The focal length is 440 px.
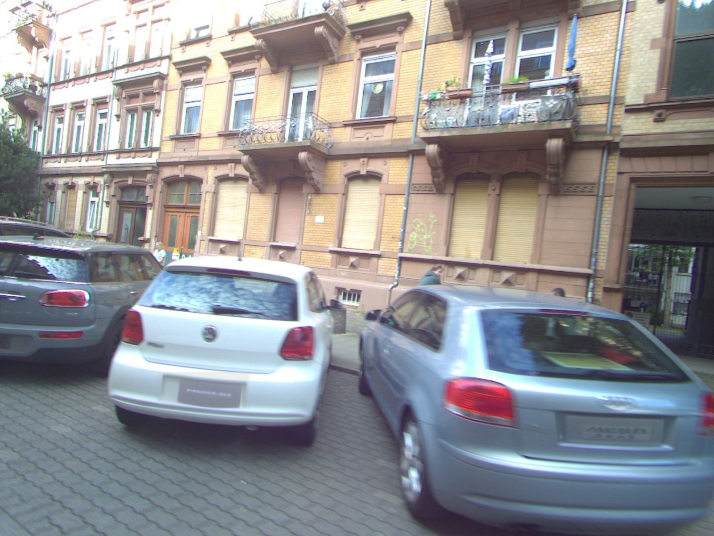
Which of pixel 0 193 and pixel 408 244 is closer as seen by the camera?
pixel 408 244

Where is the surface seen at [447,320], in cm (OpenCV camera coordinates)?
(61, 34, 298)

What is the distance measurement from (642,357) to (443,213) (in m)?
9.11

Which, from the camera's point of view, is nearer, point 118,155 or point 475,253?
point 475,253

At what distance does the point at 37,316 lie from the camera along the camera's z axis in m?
4.17

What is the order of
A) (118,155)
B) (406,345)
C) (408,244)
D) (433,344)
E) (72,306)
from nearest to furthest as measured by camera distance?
1. (433,344)
2. (406,345)
3. (72,306)
4. (408,244)
5. (118,155)

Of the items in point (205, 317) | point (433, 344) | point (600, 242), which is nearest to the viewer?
point (433, 344)

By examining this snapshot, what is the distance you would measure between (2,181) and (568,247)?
2313 centimetres

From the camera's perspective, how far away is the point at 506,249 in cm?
1102

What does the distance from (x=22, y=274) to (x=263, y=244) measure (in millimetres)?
10047

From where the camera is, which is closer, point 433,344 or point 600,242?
point 433,344

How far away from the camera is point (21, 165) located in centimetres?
1972

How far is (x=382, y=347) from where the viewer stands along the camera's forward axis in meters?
4.08

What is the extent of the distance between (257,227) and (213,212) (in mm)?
2308

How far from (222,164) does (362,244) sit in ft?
21.5

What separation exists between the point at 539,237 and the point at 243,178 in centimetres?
1013

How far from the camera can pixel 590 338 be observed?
2.98m

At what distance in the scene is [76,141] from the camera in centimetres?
2178

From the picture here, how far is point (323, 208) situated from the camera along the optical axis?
13.8m

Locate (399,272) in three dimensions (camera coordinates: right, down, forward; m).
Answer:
(1.17, 0.11, 12.19)

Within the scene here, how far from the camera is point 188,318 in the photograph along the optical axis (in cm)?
315

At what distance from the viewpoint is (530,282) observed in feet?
34.5

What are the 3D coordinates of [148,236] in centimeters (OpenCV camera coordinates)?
(-853, -126, 1782)
